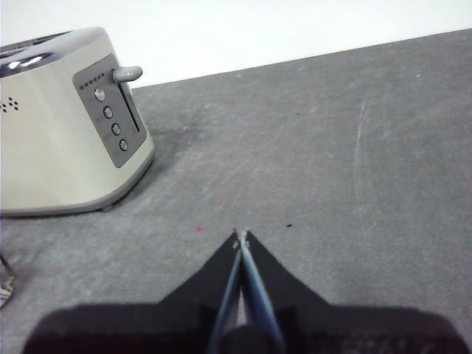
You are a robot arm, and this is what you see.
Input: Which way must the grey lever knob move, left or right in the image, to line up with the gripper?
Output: right
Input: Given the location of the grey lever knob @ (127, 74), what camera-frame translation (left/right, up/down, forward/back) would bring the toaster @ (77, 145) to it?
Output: right by 4.1 cm; up by 8.2 cm; forward by 2.7 cm
